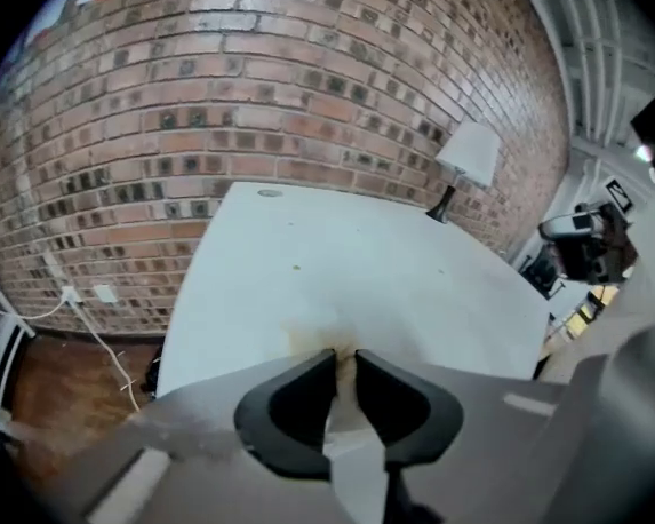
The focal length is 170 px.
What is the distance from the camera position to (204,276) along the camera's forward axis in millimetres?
153

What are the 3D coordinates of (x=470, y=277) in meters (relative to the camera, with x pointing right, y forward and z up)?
(0.271, 0.267, -0.029)

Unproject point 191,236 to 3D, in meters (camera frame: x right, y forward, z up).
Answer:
(-0.414, 0.454, 0.078)

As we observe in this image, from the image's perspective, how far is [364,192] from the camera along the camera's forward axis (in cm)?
55.4

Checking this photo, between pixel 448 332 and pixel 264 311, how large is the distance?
0.190 m

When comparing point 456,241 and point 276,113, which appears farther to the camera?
point 456,241

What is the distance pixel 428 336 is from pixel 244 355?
0.540 ft

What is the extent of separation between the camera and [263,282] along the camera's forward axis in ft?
0.544

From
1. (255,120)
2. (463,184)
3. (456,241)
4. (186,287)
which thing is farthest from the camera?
(463,184)

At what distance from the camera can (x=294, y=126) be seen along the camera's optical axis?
0.373 metres

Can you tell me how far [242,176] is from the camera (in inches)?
16.29

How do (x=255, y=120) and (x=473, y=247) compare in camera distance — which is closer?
(x=255, y=120)

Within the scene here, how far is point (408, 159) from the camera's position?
0.514m

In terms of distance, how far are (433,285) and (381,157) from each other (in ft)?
1.500

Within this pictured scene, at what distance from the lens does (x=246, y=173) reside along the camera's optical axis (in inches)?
16.19

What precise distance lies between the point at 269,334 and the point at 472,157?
0.666 metres

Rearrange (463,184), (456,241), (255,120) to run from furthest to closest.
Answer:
(463,184)
(456,241)
(255,120)

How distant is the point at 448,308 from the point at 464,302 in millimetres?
46

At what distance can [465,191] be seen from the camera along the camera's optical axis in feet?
2.265

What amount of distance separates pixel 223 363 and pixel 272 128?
484mm

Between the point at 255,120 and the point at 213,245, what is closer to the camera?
the point at 213,245

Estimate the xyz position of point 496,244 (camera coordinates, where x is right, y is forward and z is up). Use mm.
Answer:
(1629, 1232, 178)

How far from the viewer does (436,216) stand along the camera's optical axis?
0.561m
